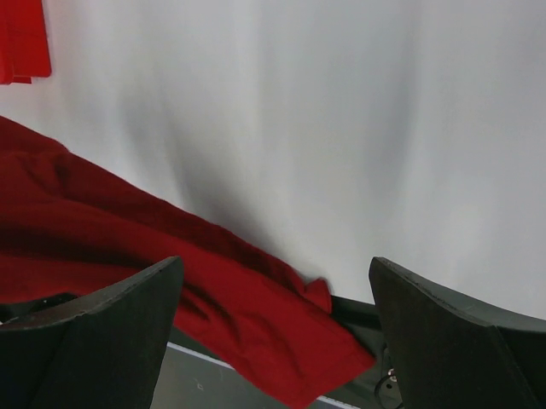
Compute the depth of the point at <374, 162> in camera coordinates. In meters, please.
Roughly 0.364 meters from the viewpoint.
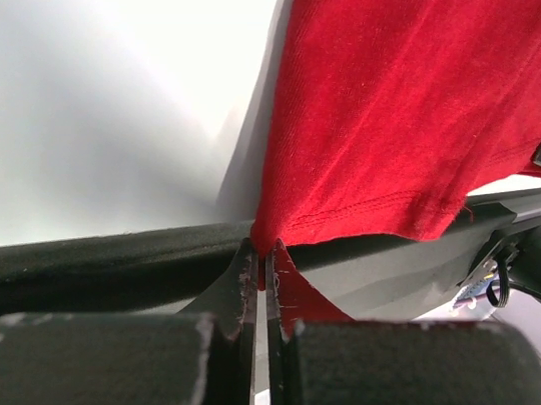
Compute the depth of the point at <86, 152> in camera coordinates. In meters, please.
Roughly 0.093 meters from the viewpoint.
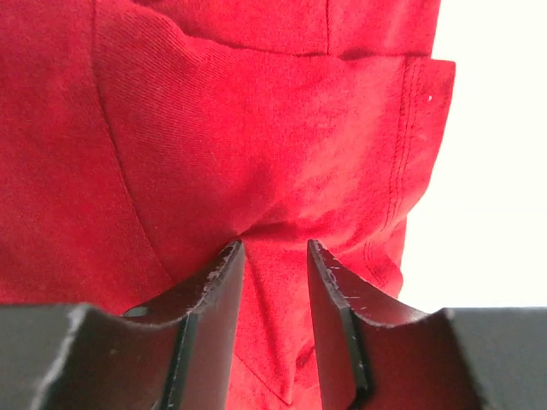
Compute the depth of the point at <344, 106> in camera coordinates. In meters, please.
Roughly 0.157 meters from the viewpoint.
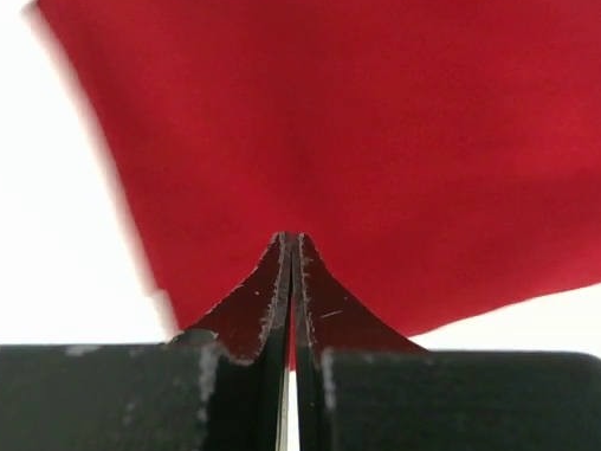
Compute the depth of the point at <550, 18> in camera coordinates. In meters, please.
Roughly 0.247 meters from the viewpoint.
